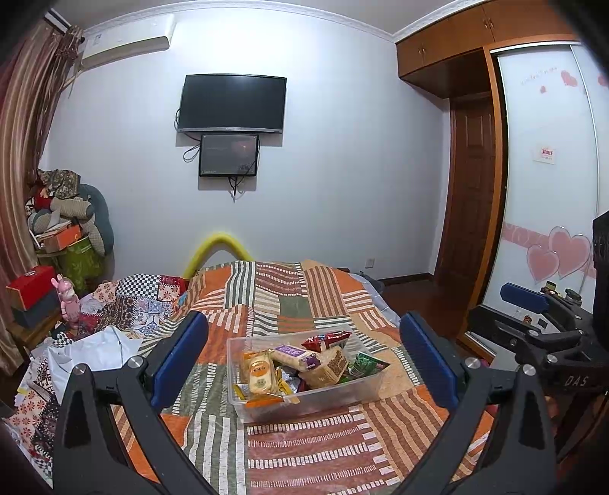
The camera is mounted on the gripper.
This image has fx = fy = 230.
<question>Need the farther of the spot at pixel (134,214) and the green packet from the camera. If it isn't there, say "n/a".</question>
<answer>The spot at pixel (134,214).</answer>
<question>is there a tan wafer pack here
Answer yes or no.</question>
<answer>Yes.</answer>
